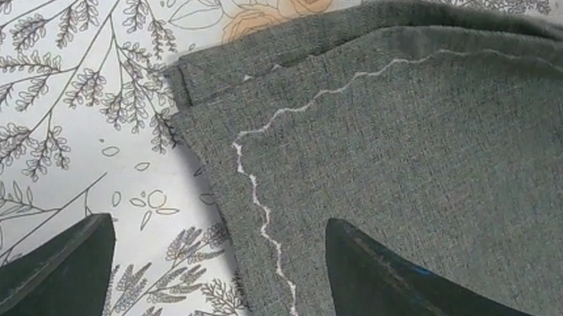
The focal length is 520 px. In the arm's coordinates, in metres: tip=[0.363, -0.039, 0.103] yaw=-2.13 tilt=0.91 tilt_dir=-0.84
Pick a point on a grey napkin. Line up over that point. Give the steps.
Grey napkin: at (461, 134)
Going straight down, the gripper lands at: (156, 202)
Error right in the picture: about 0.167 m
Error up in the picture: about 0.033 m
Picture right, in the arm's axes = (cos(yaw), sin(yaw)) = (cos(-2.13), sin(-2.13)) = (-0.531, -0.848)
Picture up, in the arm's axes = (-sin(yaw), cos(yaw)) = (0.848, -0.531)
Move = error right * picture right + error up * picture up = 0.167 * (-0.531, -0.848) + 0.033 * (0.848, -0.531) = (-0.061, -0.159) m
Target = tip + move = (0.363, -0.039) + (-0.061, -0.159) = (0.302, -0.198) m
Length of the move = sqrt((-0.061)^2 + (-0.159)^2) = 0.170 m
Lined up already (within 0.02 m)? 0.170 >= 0.02, so no
